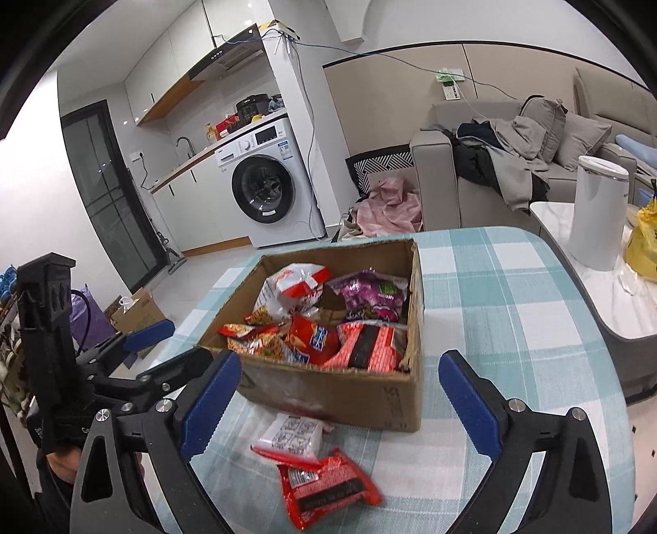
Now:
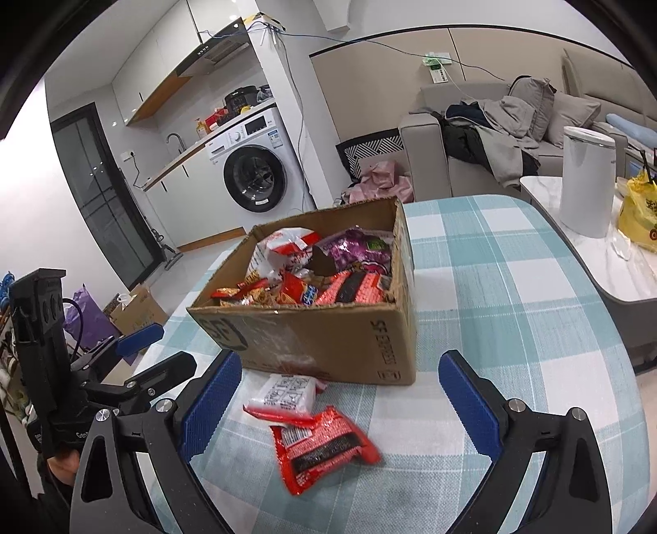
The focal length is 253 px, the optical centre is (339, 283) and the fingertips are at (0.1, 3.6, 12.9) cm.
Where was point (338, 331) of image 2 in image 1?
[350, 390]
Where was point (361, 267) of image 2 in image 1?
[372, 310]
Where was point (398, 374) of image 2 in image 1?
[404, 424]
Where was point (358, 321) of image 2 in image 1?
[371, 385]
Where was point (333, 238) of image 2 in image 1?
[345, 278]
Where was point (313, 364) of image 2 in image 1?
[321, 410]
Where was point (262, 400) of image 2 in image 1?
[270, 442]
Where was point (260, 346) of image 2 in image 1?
[269, 390]
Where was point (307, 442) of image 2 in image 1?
[314, 485]
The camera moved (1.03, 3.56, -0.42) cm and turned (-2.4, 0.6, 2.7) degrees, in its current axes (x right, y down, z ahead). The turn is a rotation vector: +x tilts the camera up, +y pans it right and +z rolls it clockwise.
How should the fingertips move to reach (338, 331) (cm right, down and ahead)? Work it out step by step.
In image 1: (350, 390)
Lens distortion: too large to triangulate
Estimated depth ~ 18.0 cm
Right of the camera = (x - centre x) * depth / focal length = (338 - 339) * 18.0 / 253 = -0.1 cm
Down from the camera = (y - centre y) * depth / focal length = (331 - 283) * 18.0 / 253 = 3.4 cm
Offset = (right, down, depth) - fingertips = (-0.1, 3.4, 18.0) - (0.1, 3.6, 12.9) = (-0.2, -0.2, 5.1) cm
Between the fingers? no
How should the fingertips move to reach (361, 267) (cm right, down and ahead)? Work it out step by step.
In image 1: (372, 310)
Lens distortion: small
With the camera's turn undone = (372, 310) rotated by (2.4, -0.6, -2.7) degrees = (370, 298)
Disparity in y = 298 - 267 = 31 px
Pixels from centre = 298 - 283 = 15 px
Depth = (focal length * move down - pixels from centre * move ahead) / disparity = (253 * 3.56 - 15 * (-0.42)) / 31 = (900.68 - (-6.3)) / 31 = 906.98 / 31 = 29.3 cm
Right of the camera = (x - centre x) * depth / focal length = (361 - 339) * 29.3 / 253 = 2.5 cm
Down from the camera = (y - centre y) * depth / focal length = (267 - 283) * 29.3 / 253 = -1.9 cm
Offset = (right, down, depth) - fingertips = (2.5, -1.9, 29.3) - (0.1, 3.6, 12.9) = (2.4, -5.5, 16.4) cm
Between the fingers? no
